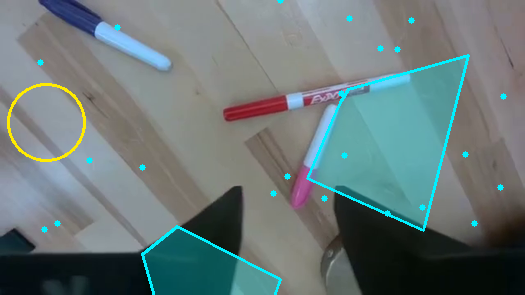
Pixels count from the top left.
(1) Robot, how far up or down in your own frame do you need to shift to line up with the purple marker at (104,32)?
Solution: Up by 6.7 cm.
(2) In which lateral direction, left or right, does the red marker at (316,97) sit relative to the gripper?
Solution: Right.
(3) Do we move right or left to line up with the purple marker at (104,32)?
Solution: Left.
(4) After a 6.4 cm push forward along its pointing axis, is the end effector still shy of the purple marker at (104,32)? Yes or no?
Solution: Yes.
